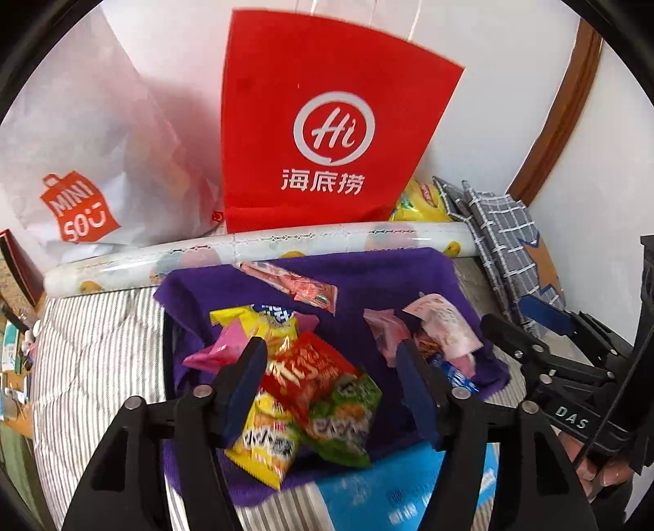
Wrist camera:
- Quick sanity check: the point at [269, 328] more than 14 cm out from the camera? Answer yes or no.
- Yes.
- Which is the closer of the two, the point at [478, 238] or the point at [343, 456]?
- The point at [343, 456].
- need distance the point at [161, 310] to the point at [259, 101]
Roughly is fine.
- 23 cm.
- Say the depth of the point at [457, 462]. Roughly is fine.
- 5 cm.
- If you stretched a string from the point at [136, 379] straight to the point at [457, 462], how long would it be? Roughly is fine.
- 26 cm.
- How much farther off is the point at [161, 310] than the point at [136, 379]? Roughly is fine.
- 5 cm.
- distance camera the point at [259, 101]
Roughly is fine.
- 18 cm.
